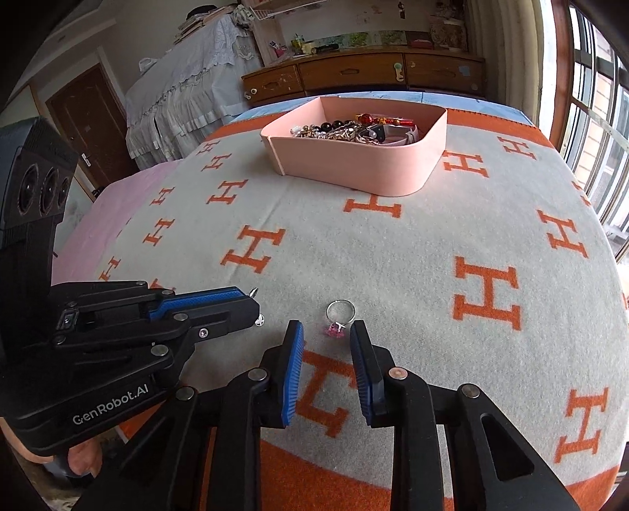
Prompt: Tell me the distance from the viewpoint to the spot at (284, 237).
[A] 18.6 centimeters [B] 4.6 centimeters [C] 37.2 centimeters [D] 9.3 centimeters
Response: [A] 18.6 centimeters

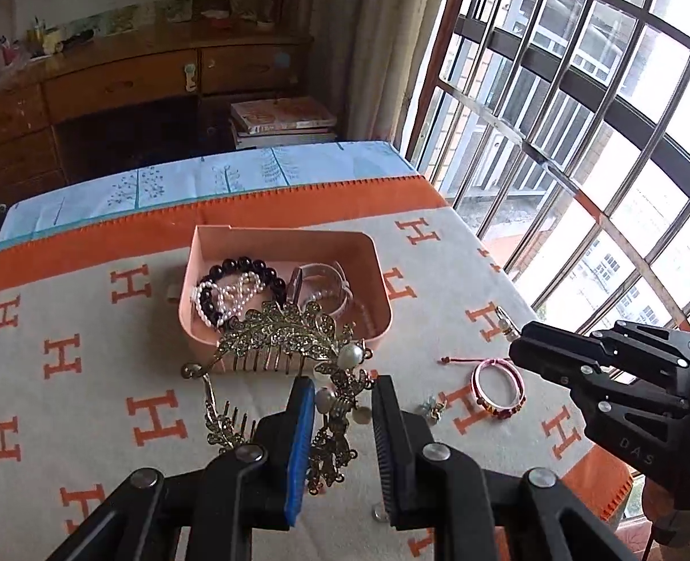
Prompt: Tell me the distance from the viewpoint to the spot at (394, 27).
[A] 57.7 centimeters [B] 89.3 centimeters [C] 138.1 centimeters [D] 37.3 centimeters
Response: [A] 57.7 centimeters

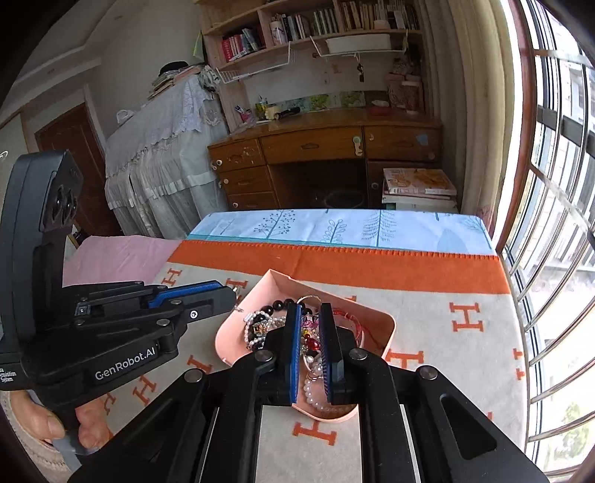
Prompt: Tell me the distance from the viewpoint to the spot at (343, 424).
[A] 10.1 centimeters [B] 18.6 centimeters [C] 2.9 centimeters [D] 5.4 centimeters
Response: [B] 18.6 centimeters

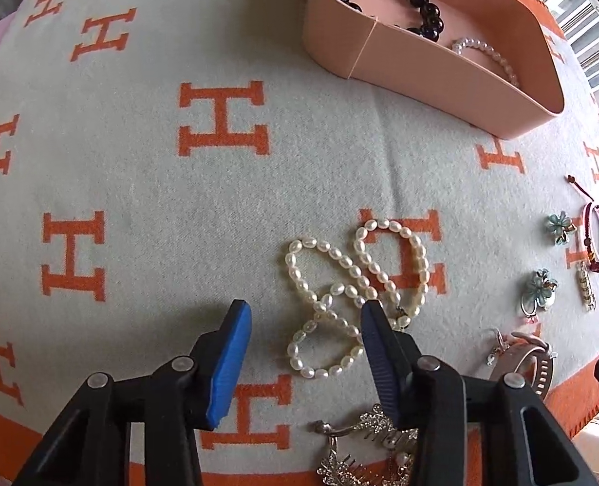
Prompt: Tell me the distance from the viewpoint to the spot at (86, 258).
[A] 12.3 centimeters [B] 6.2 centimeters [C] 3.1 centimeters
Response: [A] 12.3 centimeters

